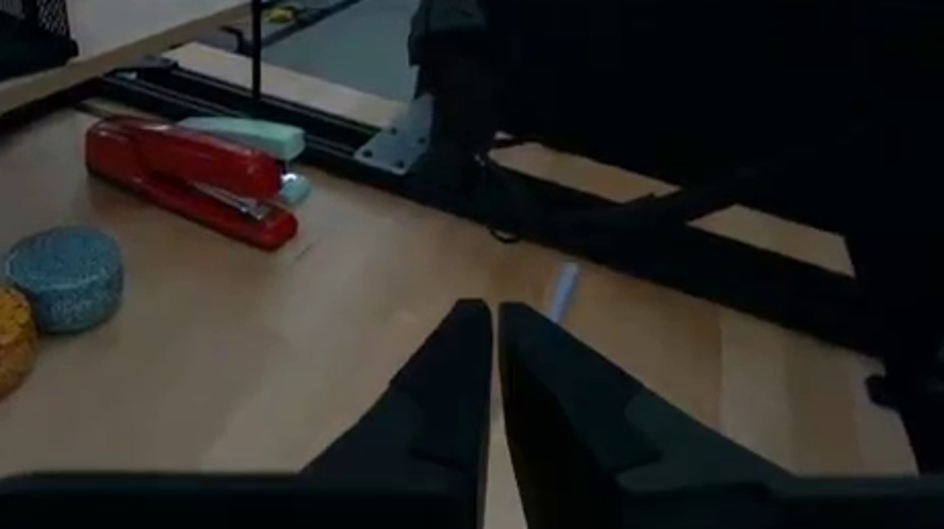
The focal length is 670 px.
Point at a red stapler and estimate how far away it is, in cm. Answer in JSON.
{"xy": [212, 179], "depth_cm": 49.2}
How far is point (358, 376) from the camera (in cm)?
40.1
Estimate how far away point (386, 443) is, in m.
0.061
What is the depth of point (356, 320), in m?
0.445
